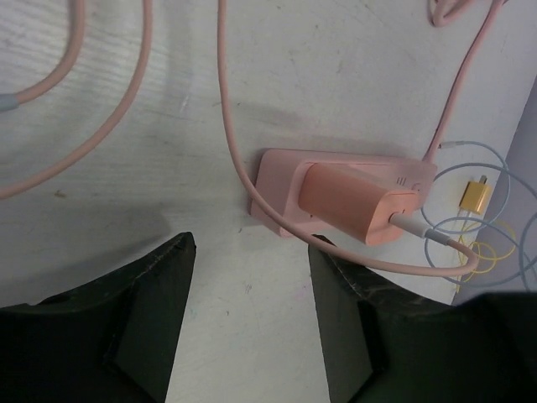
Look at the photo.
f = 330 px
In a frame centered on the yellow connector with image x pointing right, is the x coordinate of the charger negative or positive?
Negative
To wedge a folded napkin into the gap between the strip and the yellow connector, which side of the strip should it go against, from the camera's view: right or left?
Right
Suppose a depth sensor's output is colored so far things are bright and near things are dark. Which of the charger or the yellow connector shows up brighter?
The yellow connector
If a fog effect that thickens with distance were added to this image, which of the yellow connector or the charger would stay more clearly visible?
The charger
